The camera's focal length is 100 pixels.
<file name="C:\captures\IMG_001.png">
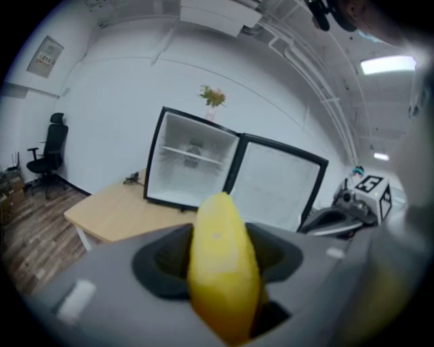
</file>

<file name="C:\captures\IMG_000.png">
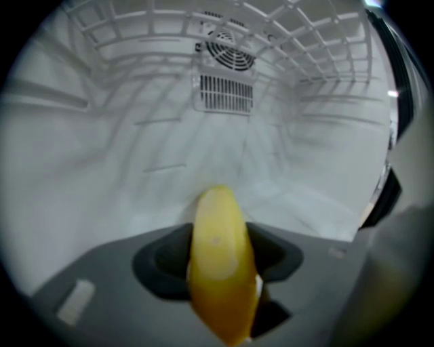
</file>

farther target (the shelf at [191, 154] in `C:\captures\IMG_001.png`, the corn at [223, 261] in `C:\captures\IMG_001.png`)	shelf
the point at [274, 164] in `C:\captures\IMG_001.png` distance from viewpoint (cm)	41
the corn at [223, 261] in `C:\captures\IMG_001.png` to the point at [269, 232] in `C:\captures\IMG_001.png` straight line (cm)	5
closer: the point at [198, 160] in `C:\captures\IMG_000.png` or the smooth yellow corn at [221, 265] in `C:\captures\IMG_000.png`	smooth yellow corn at [221, 265] in `C:\captures\IMG_000.png`
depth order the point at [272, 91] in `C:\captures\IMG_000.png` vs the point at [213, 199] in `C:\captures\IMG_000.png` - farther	point at [272, 91] in `C:\captures\IMG_000.png`
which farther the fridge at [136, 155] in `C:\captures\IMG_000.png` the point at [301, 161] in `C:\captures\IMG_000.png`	point at [301, 161] in `C:\captures\IMG_000.png`
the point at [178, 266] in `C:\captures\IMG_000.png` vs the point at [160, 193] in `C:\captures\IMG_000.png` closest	point at [178, 266] in `C:\captures\IMG_000.png`
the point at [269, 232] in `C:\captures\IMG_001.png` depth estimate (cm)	8
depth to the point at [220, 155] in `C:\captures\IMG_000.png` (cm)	14
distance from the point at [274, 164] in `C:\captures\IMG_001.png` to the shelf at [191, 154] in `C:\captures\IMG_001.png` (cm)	39
